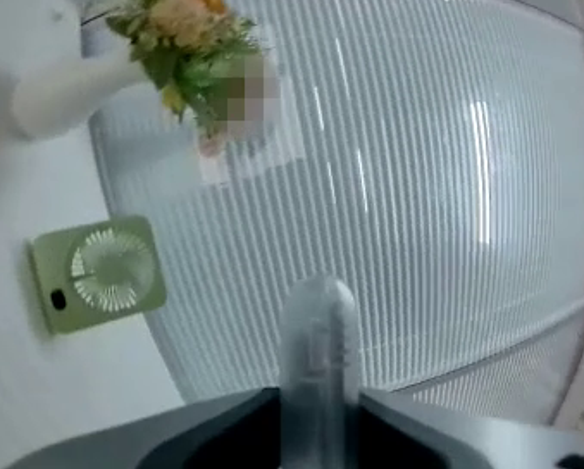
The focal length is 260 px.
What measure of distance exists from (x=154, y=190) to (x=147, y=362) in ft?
1.202

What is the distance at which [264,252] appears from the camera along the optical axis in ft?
1.724

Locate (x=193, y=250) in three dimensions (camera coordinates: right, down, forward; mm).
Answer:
(-200, 31, 512)

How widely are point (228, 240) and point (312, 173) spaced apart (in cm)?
21.4

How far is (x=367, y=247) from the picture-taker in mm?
541

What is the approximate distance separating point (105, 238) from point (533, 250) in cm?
98.5

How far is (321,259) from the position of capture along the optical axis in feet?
1.763

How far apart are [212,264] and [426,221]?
0.473m

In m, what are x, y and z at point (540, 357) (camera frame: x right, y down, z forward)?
(0.936, 0.438, 0.667)

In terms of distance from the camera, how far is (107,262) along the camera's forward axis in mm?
313

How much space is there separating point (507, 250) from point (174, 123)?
2.778 ft

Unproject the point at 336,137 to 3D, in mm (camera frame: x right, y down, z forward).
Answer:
(87, -194, 499)

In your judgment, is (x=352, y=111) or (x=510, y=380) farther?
(x=510, y=380)

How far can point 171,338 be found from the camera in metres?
0.541

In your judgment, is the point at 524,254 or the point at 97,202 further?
the point at 524,254

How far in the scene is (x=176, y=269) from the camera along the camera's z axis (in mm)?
516

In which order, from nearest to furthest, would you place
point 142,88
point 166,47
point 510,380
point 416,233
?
point 166,47 → point 142,88 → point 416,233 → point 510,380

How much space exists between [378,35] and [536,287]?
0.824 metres

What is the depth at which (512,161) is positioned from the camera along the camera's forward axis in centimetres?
53.1

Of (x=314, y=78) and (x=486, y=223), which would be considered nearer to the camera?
(x=314, y=78)

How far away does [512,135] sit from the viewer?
1.707 ft

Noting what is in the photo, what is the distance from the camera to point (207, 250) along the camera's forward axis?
20.28 inches

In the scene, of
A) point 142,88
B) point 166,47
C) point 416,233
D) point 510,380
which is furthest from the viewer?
point 510,380
